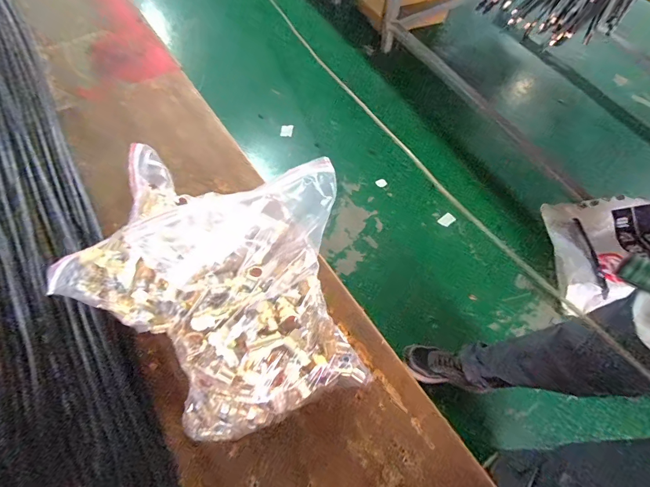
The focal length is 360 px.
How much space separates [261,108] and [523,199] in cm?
111.0

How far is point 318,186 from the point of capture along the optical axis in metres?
0.33

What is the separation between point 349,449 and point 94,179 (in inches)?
17.70

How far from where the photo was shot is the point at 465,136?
1.40 metres

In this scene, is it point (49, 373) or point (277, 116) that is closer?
point (49, 373)

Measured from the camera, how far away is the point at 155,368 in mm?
359

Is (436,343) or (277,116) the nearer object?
(436,343)

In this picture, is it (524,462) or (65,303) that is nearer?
(65,303)

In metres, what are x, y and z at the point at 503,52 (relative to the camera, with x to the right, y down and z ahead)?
(0.954, -1.022, 1.900)

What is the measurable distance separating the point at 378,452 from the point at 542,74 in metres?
2.15

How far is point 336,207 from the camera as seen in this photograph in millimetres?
1290

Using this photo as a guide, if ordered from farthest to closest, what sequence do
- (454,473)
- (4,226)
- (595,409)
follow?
(595,409), (4,226), (454,473)

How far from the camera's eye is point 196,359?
0.29 metres

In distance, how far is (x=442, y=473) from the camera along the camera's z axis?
33.2 centimetres

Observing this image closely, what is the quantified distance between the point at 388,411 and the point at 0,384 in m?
0.38

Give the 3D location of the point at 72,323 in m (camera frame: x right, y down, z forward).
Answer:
(-0.268, 0.084, 0.376)

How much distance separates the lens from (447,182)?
141.8cm

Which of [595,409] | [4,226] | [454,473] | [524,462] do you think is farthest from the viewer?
[595,409]

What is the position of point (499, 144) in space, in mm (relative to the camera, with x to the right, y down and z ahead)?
(676, -384, 1373)

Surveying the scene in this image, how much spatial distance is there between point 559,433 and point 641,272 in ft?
2.97

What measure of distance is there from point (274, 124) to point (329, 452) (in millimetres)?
1362

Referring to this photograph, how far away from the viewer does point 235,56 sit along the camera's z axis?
1589 millimetres

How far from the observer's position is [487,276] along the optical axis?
3.952 feet
